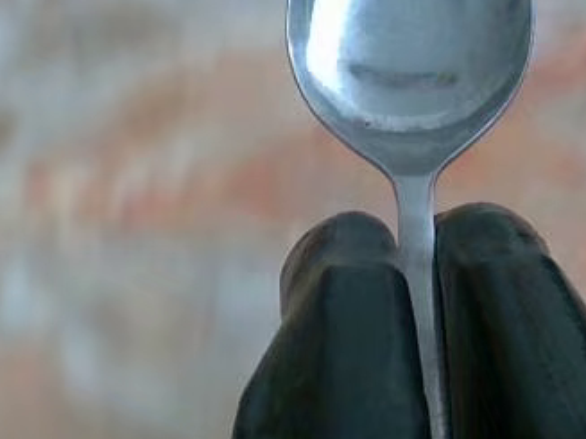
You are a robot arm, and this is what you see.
Of the spot at pixel (86, 38) and the spoon seen at (411, 17), which is a longer way from the camera?
Answer:
spot at pixel (86, 38)
Of the spot at pixel (470, 43) and the spot at pixel (576, 214), which is a longer way from the camera?
Answer:
spot at pixel (576, 214)
Of the spot at pixel (31, 224) and the spot at pixel (545, 300), which is a longer way from the camera?
Answer:
spot at pixel (31, 224)
What's the z-distance of the spot at pixel (361, 68) from the camera? (Unit: cm)
Answer:
11.9
